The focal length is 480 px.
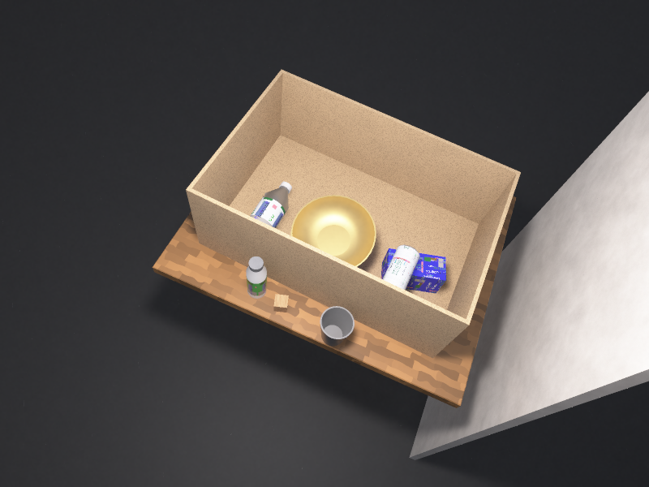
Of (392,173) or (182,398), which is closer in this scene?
(392,173)

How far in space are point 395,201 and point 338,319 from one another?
0.378m

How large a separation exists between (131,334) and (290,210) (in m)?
0.878

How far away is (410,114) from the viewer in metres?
2.378

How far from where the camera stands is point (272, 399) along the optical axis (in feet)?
5.437

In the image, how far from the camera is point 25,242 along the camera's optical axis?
1.838 metres

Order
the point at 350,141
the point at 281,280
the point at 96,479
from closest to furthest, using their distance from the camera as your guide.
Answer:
the point at 281,280 < the point at 350,141 < the point at 96,479

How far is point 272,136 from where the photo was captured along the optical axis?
1.273 meters

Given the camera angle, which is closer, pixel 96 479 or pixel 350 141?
pixel 350 141

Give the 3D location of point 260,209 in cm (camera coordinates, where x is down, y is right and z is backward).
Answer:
(-7.9, -15.1, -113.0)

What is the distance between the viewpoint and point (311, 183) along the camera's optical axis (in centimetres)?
126.1

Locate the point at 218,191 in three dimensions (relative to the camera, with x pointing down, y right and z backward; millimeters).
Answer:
(-119, -240, -1094)

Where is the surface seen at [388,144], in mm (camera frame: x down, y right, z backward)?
(-241, 156, -1172)

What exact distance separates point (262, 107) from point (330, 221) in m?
0.308

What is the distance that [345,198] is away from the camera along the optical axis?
110.7cm

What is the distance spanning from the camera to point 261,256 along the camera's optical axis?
3.429 feet

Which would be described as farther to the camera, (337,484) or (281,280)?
(337,484)

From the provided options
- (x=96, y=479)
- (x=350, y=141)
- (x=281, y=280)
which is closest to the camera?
(x=281, y=280)

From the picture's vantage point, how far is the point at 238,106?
2283mm

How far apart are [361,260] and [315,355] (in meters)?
0.787

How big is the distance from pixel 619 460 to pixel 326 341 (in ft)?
4.362

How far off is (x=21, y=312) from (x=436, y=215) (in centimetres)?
147.0

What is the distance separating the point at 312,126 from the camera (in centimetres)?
124.3
